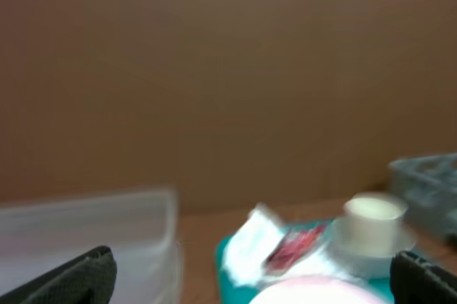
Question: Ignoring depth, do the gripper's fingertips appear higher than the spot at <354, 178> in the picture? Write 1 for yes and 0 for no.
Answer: 0

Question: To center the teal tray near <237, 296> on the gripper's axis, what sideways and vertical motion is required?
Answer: left: 2.3 cm, down: 25.3 cm

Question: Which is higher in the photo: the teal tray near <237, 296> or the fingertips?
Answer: the fingertips

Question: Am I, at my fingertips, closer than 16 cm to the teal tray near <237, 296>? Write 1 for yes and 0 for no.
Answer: 0

